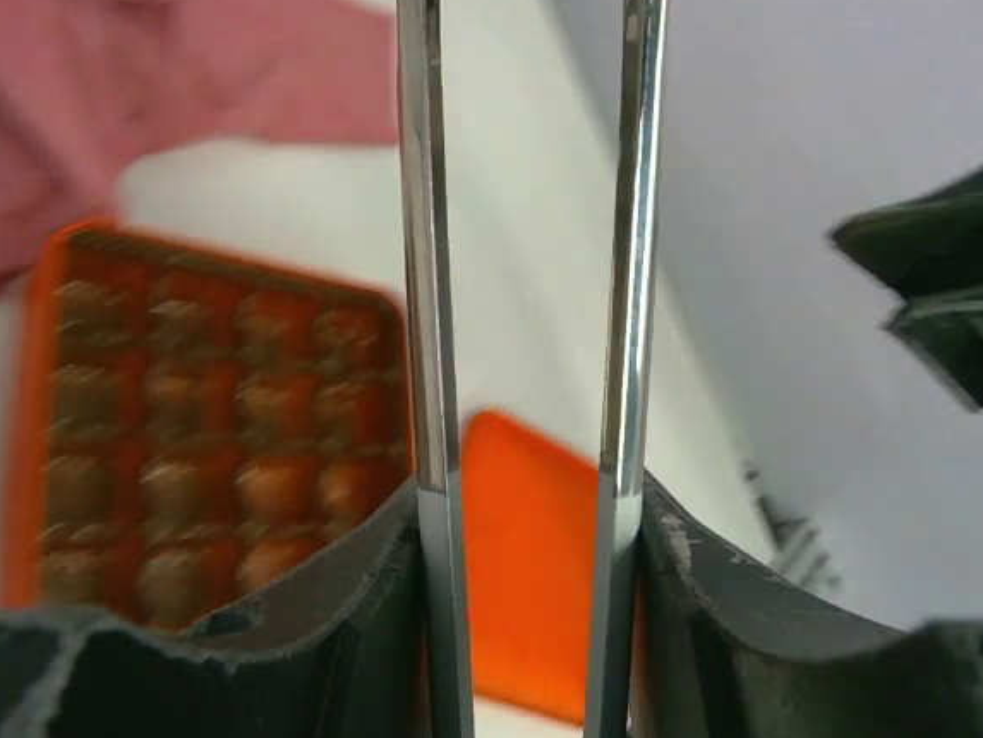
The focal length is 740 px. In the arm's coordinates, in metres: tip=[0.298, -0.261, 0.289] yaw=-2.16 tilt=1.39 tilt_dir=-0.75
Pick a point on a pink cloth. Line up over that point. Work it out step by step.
Pink cloth: pixel (103, 64)
Going straight down, the gripper lands at: (149, 604)
Gap right in the image: about -0.078 m
Gap up in the image: about 0.253 m
Image right, in the arm's axes = (cos(yaw), sin(yaw)) = (cos(-2.16), sin(-2.16)) = (-0.556, -0.831)
Image up, in the arm's axes = (-sin(yaw), cos(yaw)) = (0.831, -0.556)
Move = gap right * image right + gap up * image up = -0.078 * (-0.556, -0.831) + 0.253 * (0.831, -0.556) = (0.254, -0.076) m
New position = tip + move = (0.298, -0.261) + (0.254, -0.076) = (0.552, -0.337) m
Length of the move = sqrt(0.254^2 + (-0.076)^2) = 0.265 m
Lined up before the move (within 0.02 m)? 0.265 >= 0.02, so no
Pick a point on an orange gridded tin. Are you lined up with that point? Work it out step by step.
Orange gridded tin: pixel (210, 443)
Going straight down, the gripper lands at: (149, 604)
Gap right in the image: about 0.010 m
Gap up in the image: about 0.074 m
Image right, in the arm's axes = (cos(yaw), sin(yaw)) = (cos(-2.16), sin(-2.16)) = (-0.556, -0.831)
Image up, in the arm's axes = (-sin(yaw), cos(yaw)) = (0.831, -0.556)
Move = gap right * image right + gap up * image up = 0.010 * (-0.556, -0.831) + 0.074 * (0.831, -0.556) = (0.056, -0.049) m
New position = tip + move = (0.298, -0.261) + (0.056, -0.049) = (0.354, -0.310) m
Length of the move = sqrt(0.056^2 + (-0.049)^2) = 0.074 m
Lined up (within 0.02 m)? 0.074 >= 0.02, so no
